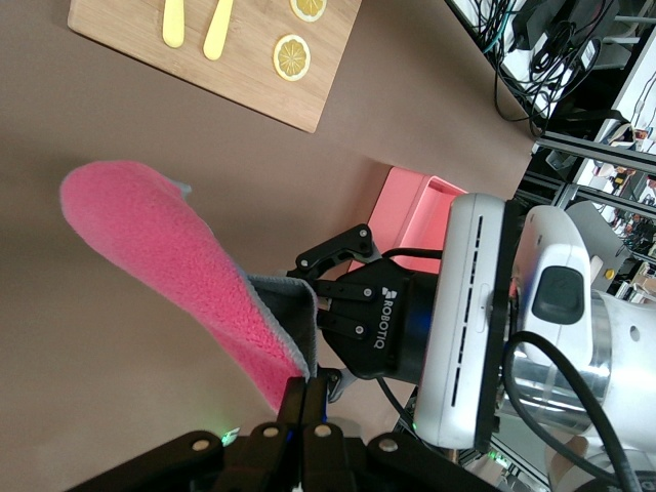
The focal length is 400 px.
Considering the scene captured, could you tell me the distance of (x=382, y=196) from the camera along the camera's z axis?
0.812 m

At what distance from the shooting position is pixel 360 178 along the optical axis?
761 mm

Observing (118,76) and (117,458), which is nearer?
(118,76)

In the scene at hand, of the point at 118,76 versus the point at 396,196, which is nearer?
the point at 118,76

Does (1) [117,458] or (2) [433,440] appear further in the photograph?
(1) [117,458]

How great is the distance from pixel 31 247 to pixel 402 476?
505 millimetres

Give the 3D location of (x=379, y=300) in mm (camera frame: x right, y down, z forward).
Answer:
(30, 31, 246)

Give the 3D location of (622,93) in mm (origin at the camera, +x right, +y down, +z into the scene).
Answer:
(1249, -672, 1688)

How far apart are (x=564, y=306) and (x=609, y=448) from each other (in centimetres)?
6.0

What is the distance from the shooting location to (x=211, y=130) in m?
0.529

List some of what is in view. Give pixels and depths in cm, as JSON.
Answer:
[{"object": "cloth", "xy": [163, 272], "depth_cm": 17.0}]

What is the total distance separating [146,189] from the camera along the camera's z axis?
183mm

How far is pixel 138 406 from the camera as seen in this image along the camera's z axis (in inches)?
25.34

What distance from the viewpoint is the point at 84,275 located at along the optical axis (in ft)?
1.640

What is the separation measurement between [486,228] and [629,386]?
0.106m

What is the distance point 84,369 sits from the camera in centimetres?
55.5

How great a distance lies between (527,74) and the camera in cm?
98.5

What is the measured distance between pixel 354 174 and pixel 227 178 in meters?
0.262
